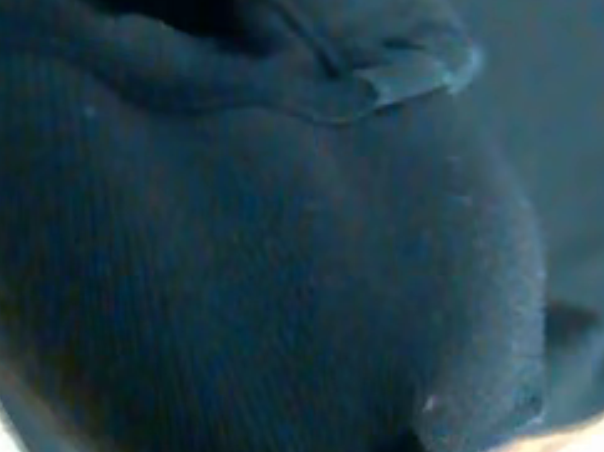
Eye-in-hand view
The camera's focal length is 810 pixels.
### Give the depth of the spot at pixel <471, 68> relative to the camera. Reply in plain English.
From where the picture was taken, the spot at pixel <471, 68> is about 0.334 metres away.

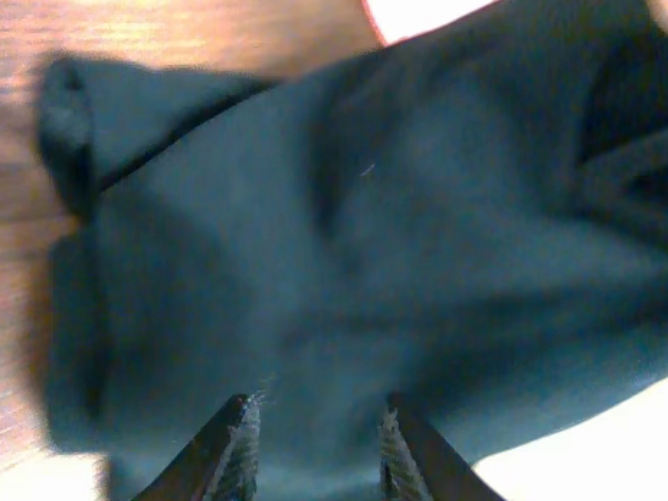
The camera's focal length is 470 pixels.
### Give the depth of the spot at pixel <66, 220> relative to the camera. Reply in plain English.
From where the picture was taken, the spot at pixel <66, 220> is about 0.180 metres away.

